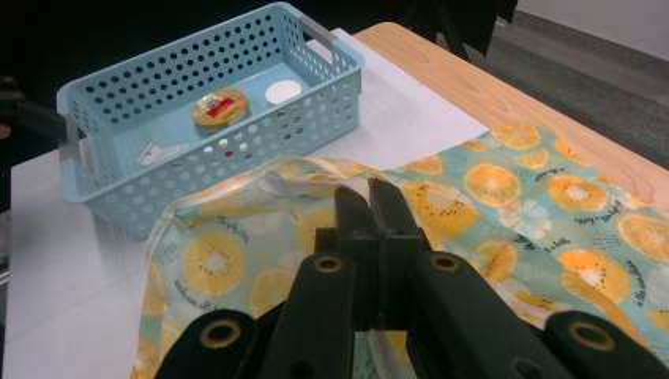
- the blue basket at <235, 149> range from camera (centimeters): 32
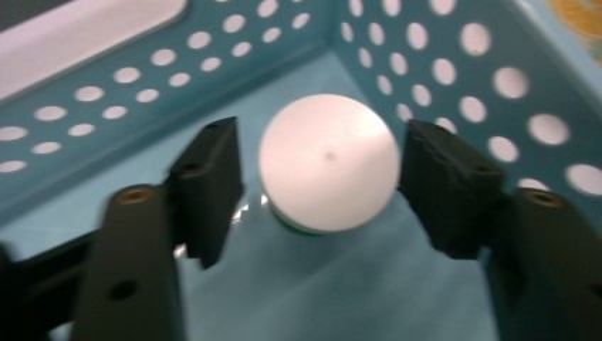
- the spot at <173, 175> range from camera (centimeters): 8
